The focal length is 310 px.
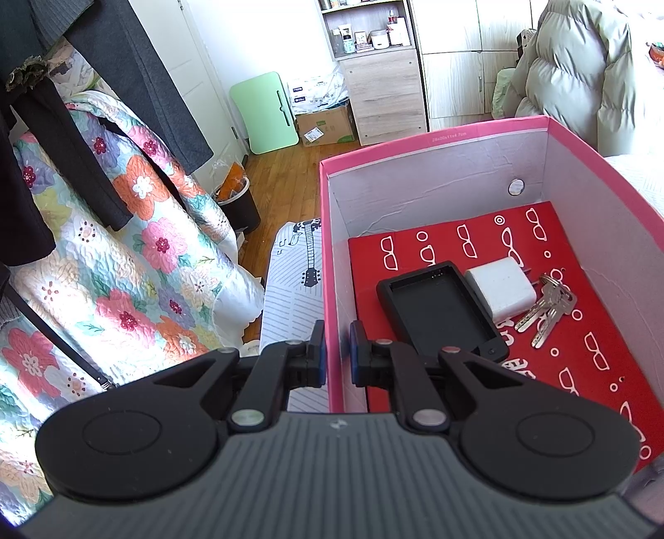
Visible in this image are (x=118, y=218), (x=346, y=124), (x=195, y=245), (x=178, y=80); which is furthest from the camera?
(x=346, y=124)

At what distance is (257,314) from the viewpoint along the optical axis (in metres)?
1.113

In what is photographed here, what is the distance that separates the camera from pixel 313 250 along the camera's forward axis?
0.306m

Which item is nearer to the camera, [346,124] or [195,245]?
[195,245]

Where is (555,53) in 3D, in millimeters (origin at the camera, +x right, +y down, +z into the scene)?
(654, -605, 592)

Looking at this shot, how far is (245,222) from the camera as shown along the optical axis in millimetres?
1490

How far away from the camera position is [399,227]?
0.880ft

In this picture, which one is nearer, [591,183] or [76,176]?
[591,183]

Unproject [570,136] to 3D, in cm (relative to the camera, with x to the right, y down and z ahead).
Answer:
(18.0, -9.1, 17.3)

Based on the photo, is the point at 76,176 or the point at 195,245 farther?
the point at 195,245

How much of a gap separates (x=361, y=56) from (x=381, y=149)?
164.5 cm

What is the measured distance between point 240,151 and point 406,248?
85.36 inches

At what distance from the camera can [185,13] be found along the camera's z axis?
137.4 cm

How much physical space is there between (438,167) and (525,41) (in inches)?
55.02

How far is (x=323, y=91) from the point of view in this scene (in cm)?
175.5

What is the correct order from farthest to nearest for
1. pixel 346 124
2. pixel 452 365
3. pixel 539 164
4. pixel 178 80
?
pixel 346 124 → pixel 178 80 → pixel 539 164 → pixel 452 365

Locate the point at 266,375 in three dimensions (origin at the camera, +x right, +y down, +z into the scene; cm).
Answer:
(-1.9, 3.2, 7.7)

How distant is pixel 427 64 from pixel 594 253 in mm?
1720

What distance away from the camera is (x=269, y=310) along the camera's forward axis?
268 millimetres

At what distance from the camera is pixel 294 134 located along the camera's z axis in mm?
2126

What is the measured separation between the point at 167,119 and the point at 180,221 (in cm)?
32.5

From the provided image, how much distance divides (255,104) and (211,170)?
2.734 feet

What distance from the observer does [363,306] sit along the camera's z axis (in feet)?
0.714
